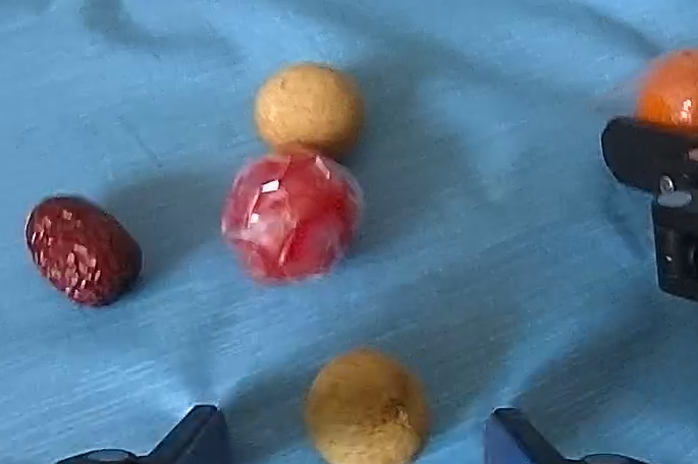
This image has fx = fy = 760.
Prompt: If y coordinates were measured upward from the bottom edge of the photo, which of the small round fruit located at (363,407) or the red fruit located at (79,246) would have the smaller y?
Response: the small round fruit

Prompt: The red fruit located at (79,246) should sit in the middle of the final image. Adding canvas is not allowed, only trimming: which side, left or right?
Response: right

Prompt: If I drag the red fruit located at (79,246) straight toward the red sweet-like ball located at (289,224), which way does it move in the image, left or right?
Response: right

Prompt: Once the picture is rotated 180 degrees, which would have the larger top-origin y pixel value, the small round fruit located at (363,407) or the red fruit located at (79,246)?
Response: the red fruit

